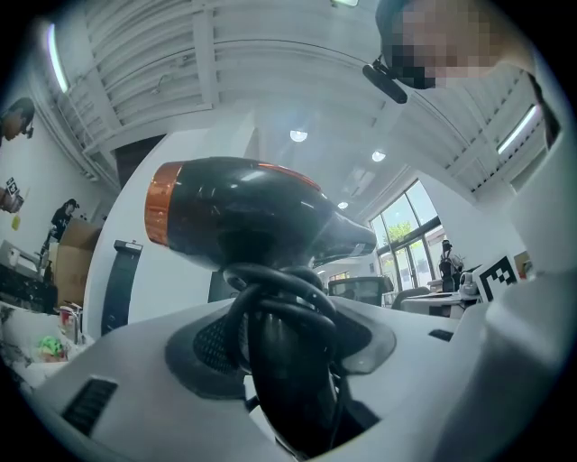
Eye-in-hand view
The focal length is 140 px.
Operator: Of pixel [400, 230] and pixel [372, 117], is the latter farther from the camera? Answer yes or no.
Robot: no
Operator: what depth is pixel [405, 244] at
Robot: ~15.0ft
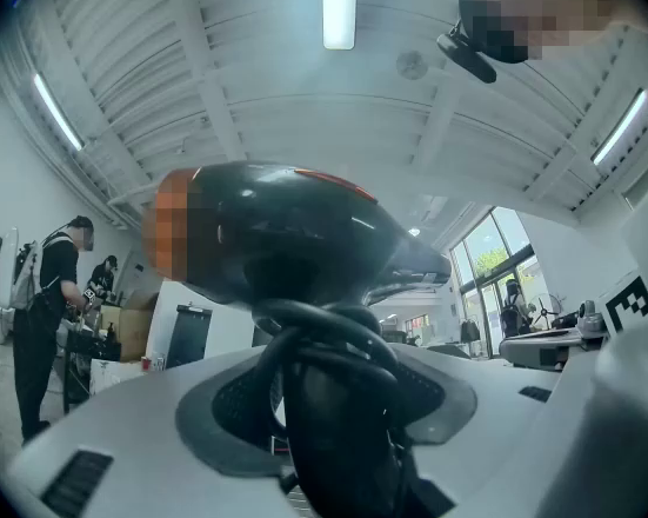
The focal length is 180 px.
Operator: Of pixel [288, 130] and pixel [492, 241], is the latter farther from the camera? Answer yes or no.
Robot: yes
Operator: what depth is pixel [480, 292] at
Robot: ~15.5ft
